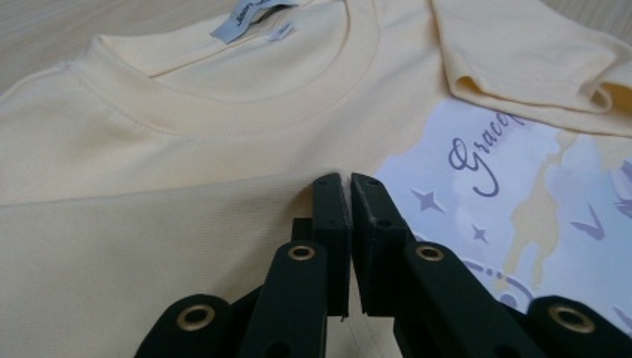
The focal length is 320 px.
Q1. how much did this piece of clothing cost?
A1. can't tell from the photo

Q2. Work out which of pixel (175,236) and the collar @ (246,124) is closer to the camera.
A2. pixel (175,236)

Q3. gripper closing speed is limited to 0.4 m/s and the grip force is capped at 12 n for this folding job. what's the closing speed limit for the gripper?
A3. the closing speed limit is 0.4 m/s.

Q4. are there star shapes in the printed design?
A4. yes, there are

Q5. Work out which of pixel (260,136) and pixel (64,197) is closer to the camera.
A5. pixel (64,197)

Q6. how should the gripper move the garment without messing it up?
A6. pinch a fold of the fabric gently and lift it slowly so it doesn't stretch or crease.

